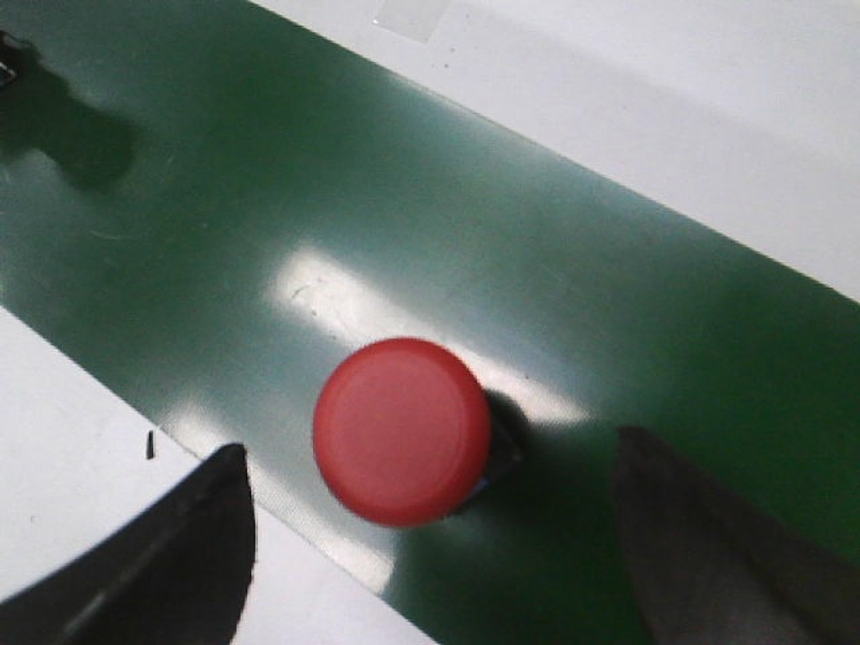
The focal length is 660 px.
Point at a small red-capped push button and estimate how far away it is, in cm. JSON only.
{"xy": [401, 417], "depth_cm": 13.0}
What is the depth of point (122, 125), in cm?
25.9
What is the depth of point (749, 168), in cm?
27.5
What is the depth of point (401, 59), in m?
0.32
